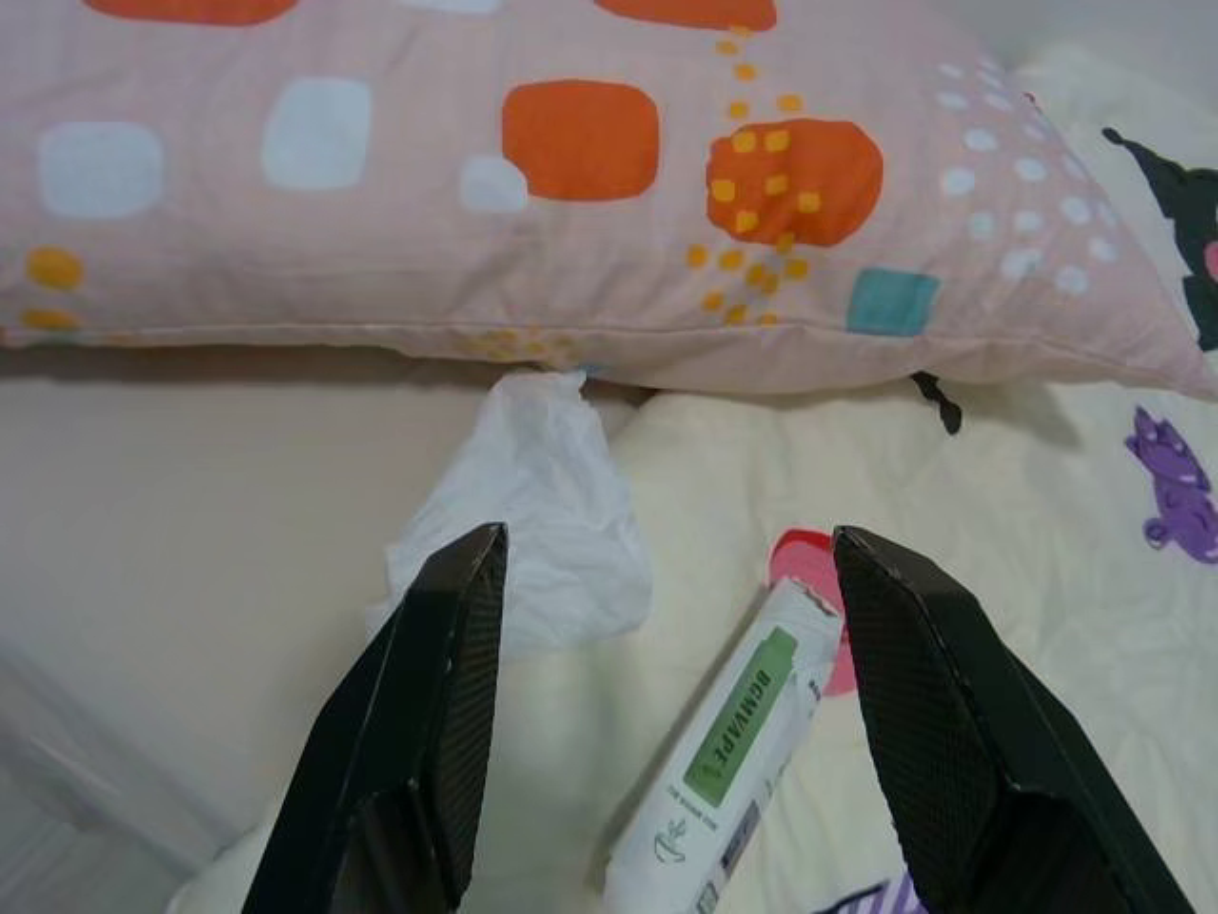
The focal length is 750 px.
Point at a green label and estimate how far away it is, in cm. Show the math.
Position in the image: (737, 724)
Edges: (700, 794), (786, 633)
Size in the image = √((786 - 700)² + (794 - 633)²) = 183 px
Actual size ≈ 7.1 cm
Depth = focal length · actual size / size in the image = 750 · 7.1 / 183 = 29.1 cm
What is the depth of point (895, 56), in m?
0.334
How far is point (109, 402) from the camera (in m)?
0.320
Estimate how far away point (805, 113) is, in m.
0.302
